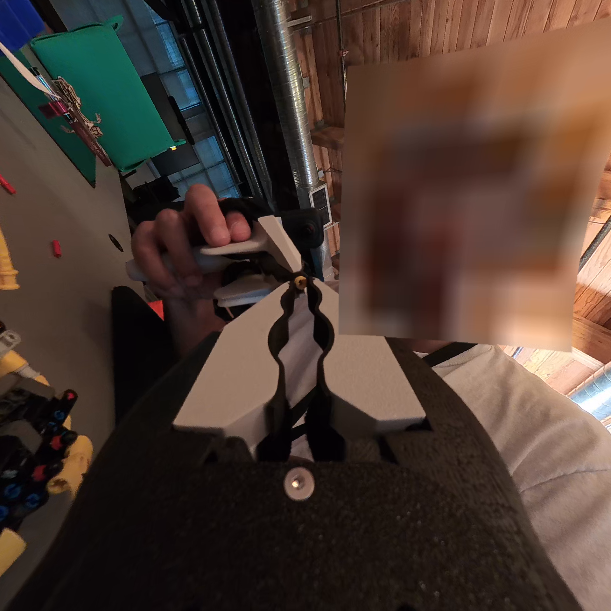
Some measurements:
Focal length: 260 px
depth reading for the small yellow pin located at (300, 282): 140 mm
range to point (127, 336): 264 mm
depth of point (104, 388): 208 mm
